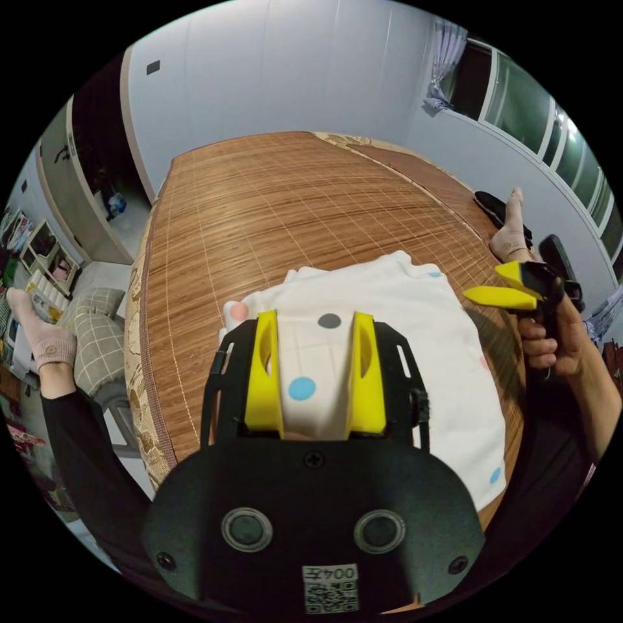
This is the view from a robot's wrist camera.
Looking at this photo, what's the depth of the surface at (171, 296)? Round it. Roughly 24 cm from the viewpoint.
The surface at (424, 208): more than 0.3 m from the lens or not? Yes
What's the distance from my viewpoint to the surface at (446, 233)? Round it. 41 cm or so.
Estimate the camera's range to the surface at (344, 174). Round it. Roughly 52 cm from the viewpoint.
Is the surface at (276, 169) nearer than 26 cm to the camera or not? No
